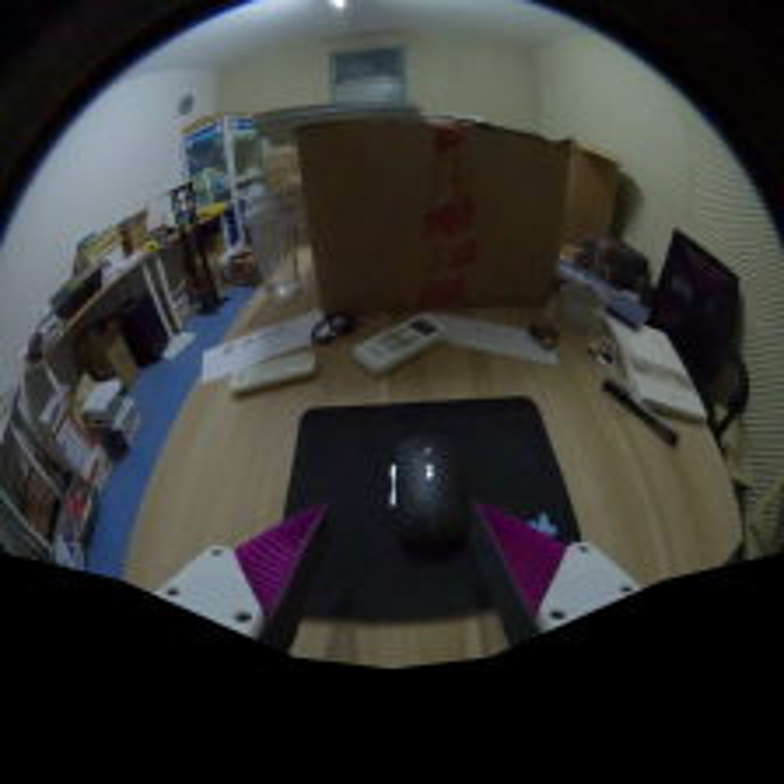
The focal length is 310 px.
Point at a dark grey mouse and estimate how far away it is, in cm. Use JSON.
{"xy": [432, 481], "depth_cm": 21.8}
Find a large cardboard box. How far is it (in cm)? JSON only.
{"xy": [400, 215], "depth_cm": 36.7}
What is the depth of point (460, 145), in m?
0.297
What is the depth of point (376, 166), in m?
0.314
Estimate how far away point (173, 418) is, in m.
1.320
